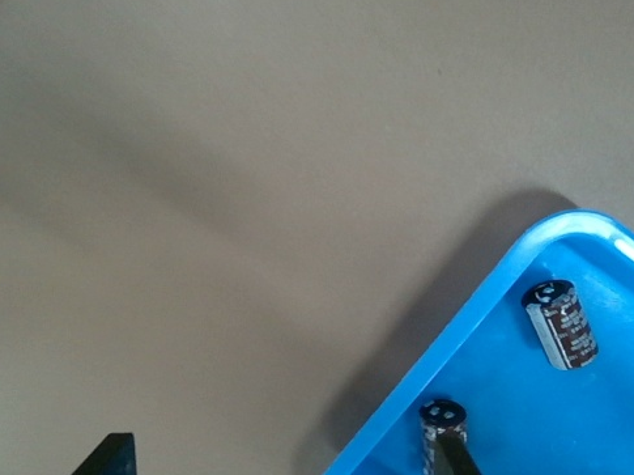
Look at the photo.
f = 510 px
Q: distance camera the point at (x=332, y=422)
a: 33.9 cm b: 17.8 cm
A: a: 33.9 cm
Q: For this image, determine the depth of the point at (x=319, y=323).
a: 9.7 cm b: 17.6 cm c: 57.9 cm d: 31.9 cm
A: d: 31.9 cm
Q: Okay, the point at (x=469, y=353) versus the point at (x=64, y=20): which one's closer to the camera?
a: the point at (x=469, y=353) b: the point at (x=64, y=20)
A: b: the point at (x=64, y=20)
Q: Please tell me the depth of the point at (x=266, y=463) as seen from the camera.
a: 34.9 cm b: 145.4 cm c: 71.3 cm d: 17.1 cm
A: a: 34.9 cm
Q: Estimate depth: the point at (x=569, y=157).
a: 17.1 cm b: 28.9 cm
A: b: 28.9 cm
Q: How much distance lies between the point at (x=319, y=323) and the point at (x=64, y=20), point to point?
a: 14.7 cm b: 6.5 cm c: 22.2 cm d: 9.8 cm
A: c: 22.2 cm
Q: Depth of the point at (x=64, y=183) from the viewer?
a: 61.6 cm b: 29.8 cm c: 127.4 cm d: 263.4 cm
A: b: 29.8 cm
